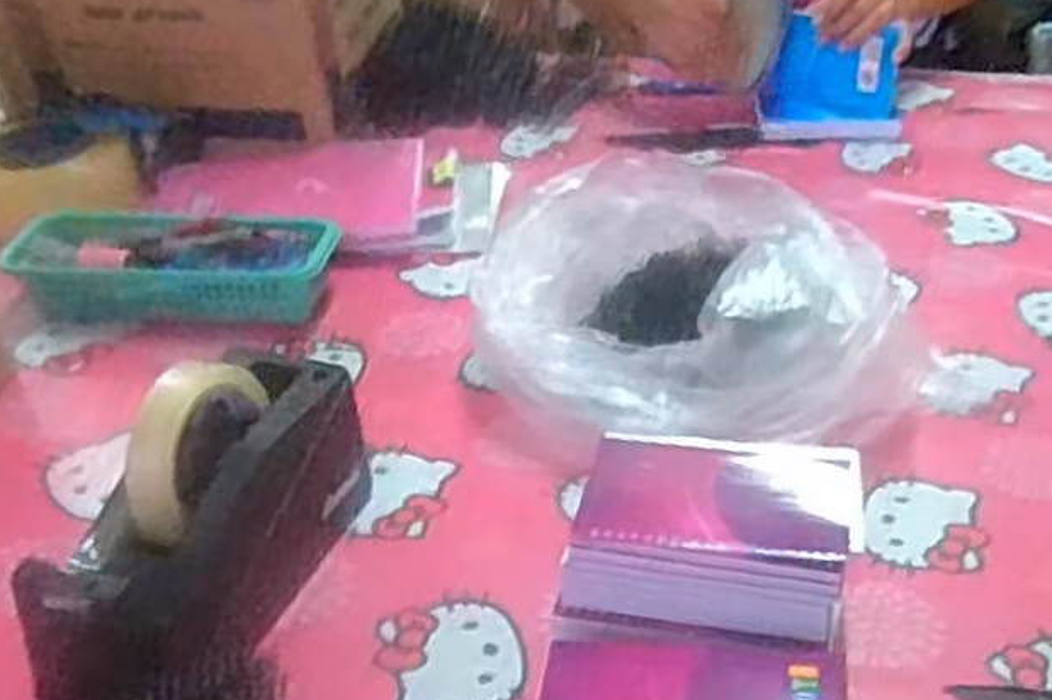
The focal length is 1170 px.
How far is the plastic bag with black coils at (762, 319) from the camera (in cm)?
74.4
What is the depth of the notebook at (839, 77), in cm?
110.1
